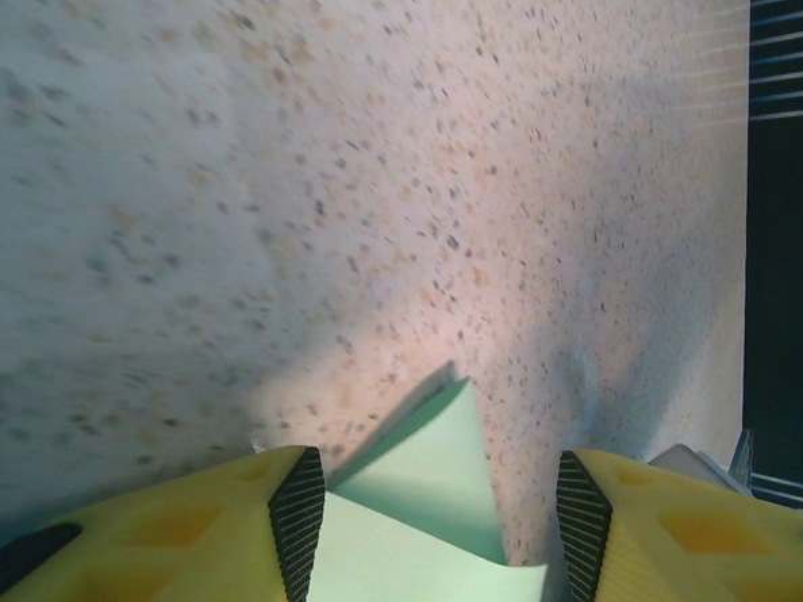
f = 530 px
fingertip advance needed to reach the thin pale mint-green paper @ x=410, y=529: 2.1cm
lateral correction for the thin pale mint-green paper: left 0.7cm
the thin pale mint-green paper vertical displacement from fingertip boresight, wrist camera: down 4.3cm
